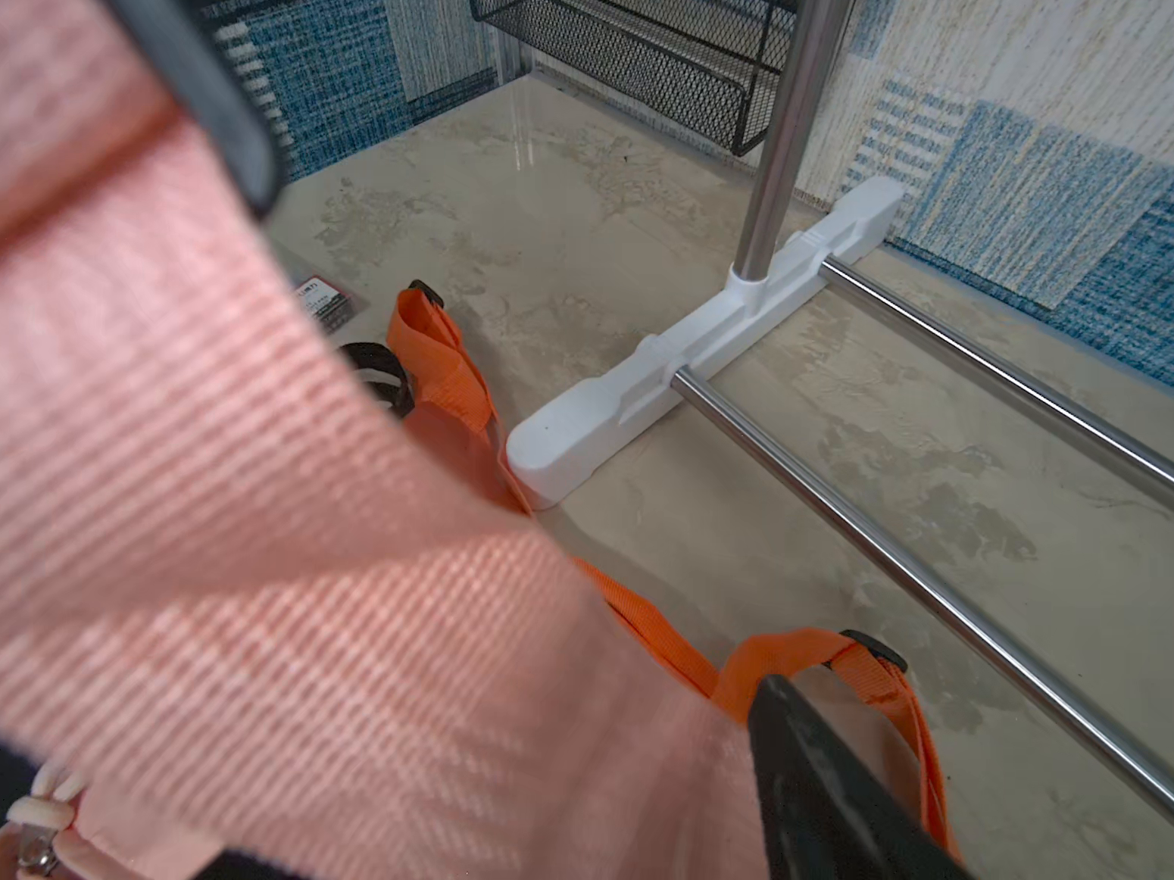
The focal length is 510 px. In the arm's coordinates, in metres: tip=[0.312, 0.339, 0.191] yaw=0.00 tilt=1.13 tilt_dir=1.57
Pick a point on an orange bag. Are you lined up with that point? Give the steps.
Orange bag: at (451, 423)
Going straight down, the gripper lands at: (580, 795)
Gap right in the image ≈ -0.077 m
Gap up in the image ≈ 0.162 m
Image right, in the arm's axes = (cos(yaw), sin(yaw)) = (cos(0.00), sin(0.00)) = (1.000, 0.000)
Image up, in the arm's axes = (-sin(yaw), cos(yaw)) = (0.000, 1.000)
Move = gap right × image right + gap up × image up = -0.077 × (1.000, 0.000) + 0.162 × (0.000, 1.000) = (-0.077, 0.162) m
New position = tip + move = (0.312, 0.339) + (-0.077, 0.162) = (0.235, 0.501) m
Length of the move = √((-0.077)² + 0.162²) = 0.179 m
Lined up (within 0.02 m)? 0.179 ≥ 0.02, so no
